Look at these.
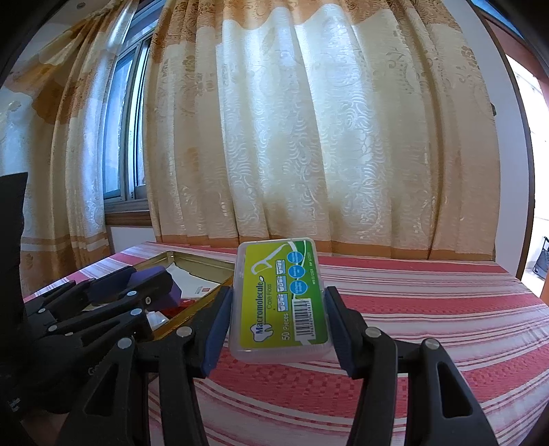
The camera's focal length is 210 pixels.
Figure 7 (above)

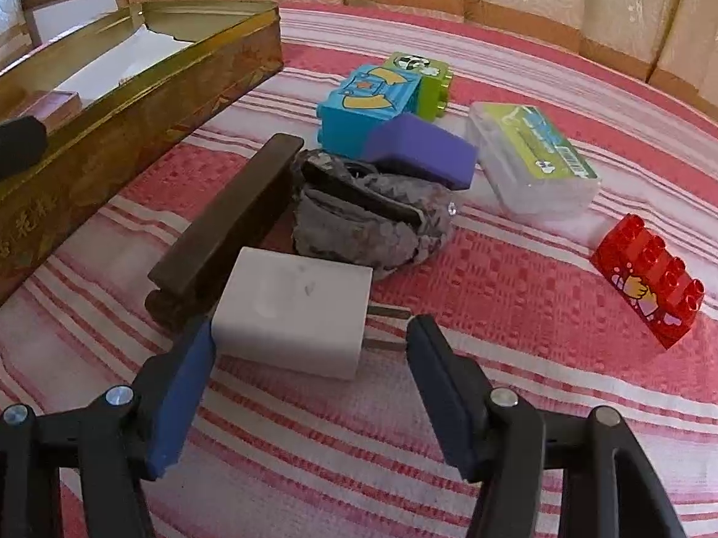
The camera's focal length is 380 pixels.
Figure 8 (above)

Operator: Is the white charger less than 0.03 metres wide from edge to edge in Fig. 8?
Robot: No
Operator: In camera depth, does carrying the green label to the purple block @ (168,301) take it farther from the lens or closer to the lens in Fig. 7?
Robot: farther
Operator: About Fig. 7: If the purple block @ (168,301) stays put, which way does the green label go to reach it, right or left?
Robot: left
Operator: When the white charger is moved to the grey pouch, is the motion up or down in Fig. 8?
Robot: up
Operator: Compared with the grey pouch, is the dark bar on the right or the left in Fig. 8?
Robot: left
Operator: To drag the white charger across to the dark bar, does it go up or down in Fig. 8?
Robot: up
